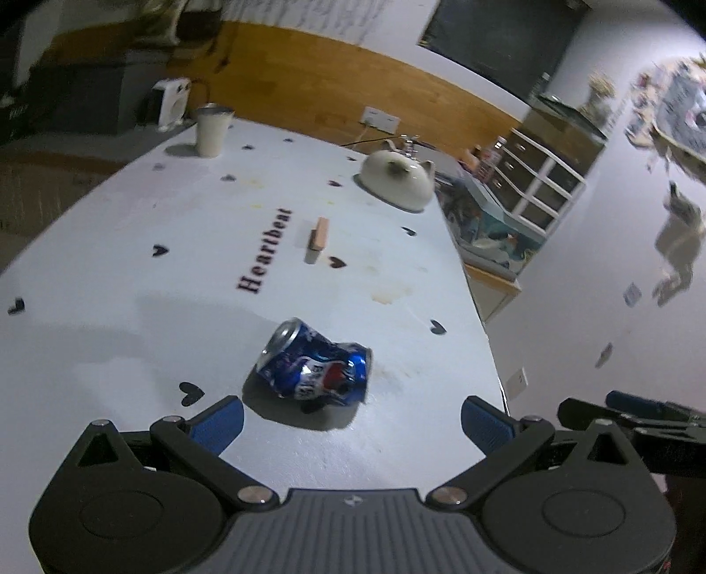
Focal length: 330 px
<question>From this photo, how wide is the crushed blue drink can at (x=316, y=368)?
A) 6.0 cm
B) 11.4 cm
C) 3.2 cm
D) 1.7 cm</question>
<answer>A)</answer>
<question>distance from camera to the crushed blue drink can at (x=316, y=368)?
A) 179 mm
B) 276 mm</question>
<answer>B)</answer>
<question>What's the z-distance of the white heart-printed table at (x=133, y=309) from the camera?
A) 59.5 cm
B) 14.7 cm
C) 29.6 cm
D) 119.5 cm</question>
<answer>C)</answer>
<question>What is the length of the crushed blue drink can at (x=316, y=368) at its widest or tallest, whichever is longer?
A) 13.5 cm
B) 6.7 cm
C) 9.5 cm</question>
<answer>C)</answer>
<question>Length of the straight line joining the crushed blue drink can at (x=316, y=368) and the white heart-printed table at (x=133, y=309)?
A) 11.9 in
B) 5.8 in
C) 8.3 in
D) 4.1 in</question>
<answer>C)</answer>
